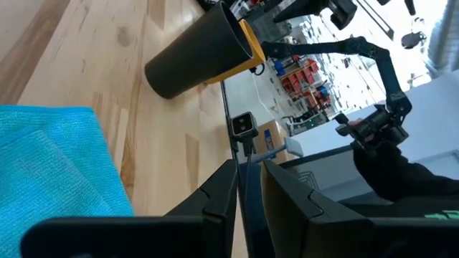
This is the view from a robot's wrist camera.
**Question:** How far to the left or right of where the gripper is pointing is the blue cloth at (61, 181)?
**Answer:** 4.9 in left.

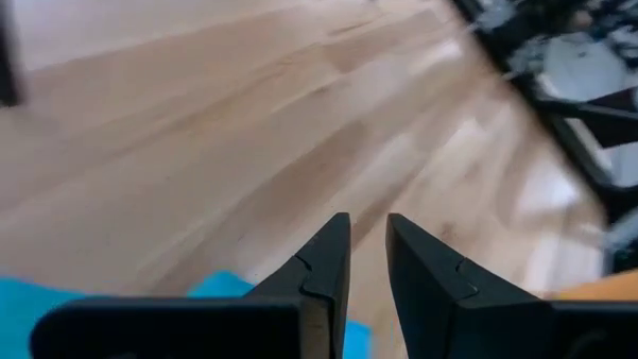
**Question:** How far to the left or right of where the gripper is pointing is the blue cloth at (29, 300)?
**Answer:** 6.4 in left.

